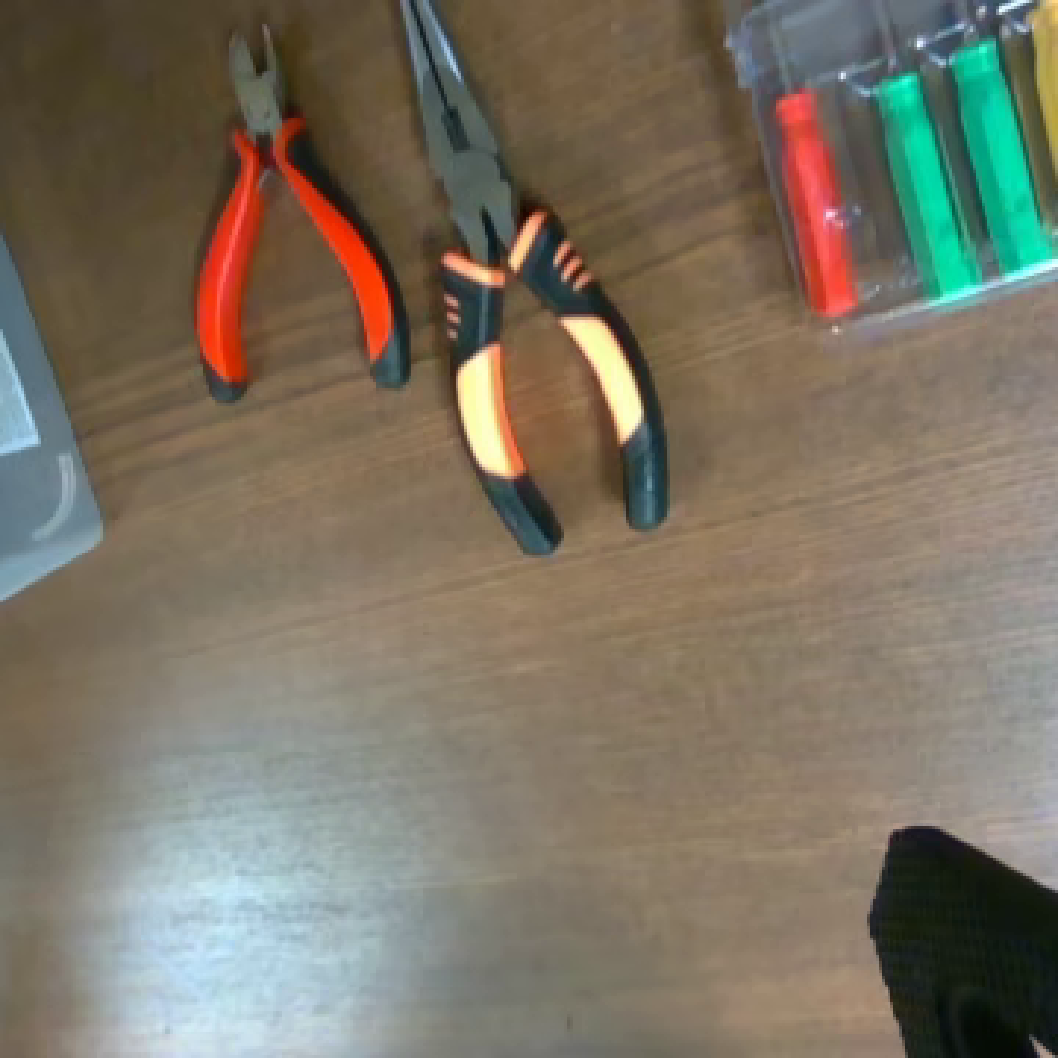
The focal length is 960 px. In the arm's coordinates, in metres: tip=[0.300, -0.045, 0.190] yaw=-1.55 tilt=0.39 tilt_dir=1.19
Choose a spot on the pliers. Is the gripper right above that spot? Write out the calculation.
Pliers: at (268, 142)
Where the gripper would land: (660, 481)
Error right in the picture ≈ -0.120 m
Error up in the picture ≈ 0.091 m
Picture right, in the arm's axes = (cos(yaw), sin(yaw)) = (cos(-1.55), sin(-1.55)) = (0.021, -1.000)
Picture up, in the arm's axes = (-sin(yaw), cos(yaw)) = (1.000, 0.021)
Move = error right × picture right + error up × picture up = -0.120 × (0.021, -1.000) + 0.091 × (1.000, 0.021) = (0.088, 0.122) m
Target = tip + move = (0.300, -0.045) + (0.088, 0.122) = (0.388, 0.077) m
Distance to move = √(0.088² + 0.122²) = 0.150 m
Lined up (within 0.02 m)? 0.150 ≥ 0.02, so no
